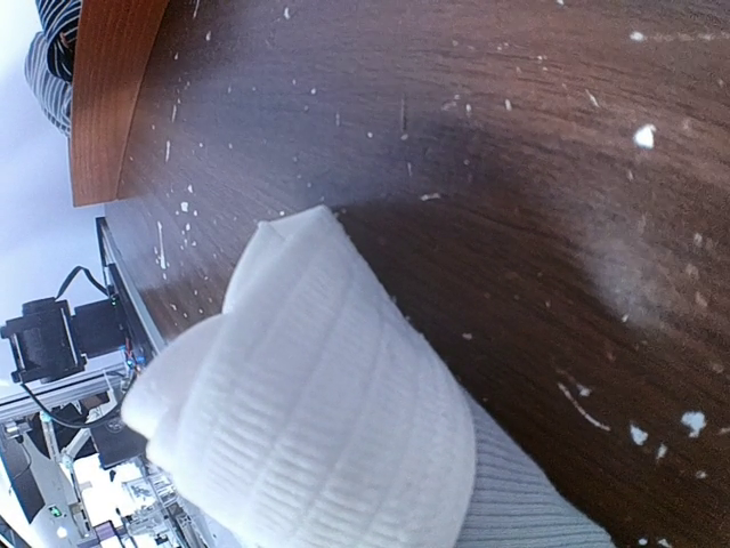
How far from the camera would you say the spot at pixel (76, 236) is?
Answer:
Roughly 19.6 in.
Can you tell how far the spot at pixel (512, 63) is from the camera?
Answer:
Roughly 2.1 in.
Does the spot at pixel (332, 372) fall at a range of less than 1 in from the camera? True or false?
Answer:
False.
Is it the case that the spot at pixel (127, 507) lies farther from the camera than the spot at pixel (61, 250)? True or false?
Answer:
True.
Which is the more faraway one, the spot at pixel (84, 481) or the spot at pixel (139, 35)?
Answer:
The spot at pixel (84, 481).
